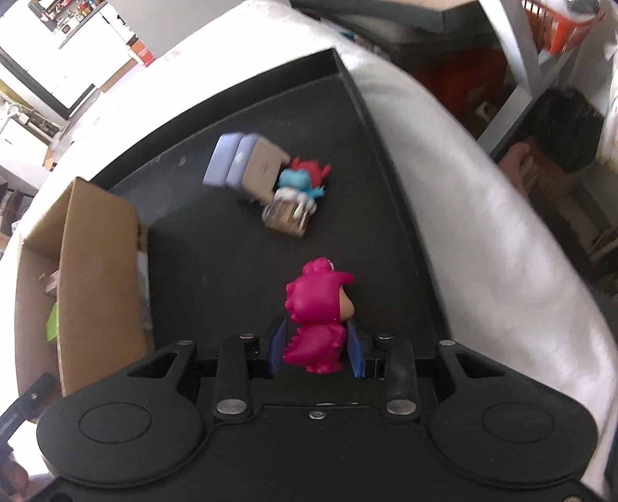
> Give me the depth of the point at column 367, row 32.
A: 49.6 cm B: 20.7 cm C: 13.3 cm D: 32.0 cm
D
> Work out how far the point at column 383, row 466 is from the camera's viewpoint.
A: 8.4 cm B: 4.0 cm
B
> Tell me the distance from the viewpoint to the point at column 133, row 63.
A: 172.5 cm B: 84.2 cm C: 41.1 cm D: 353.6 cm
A
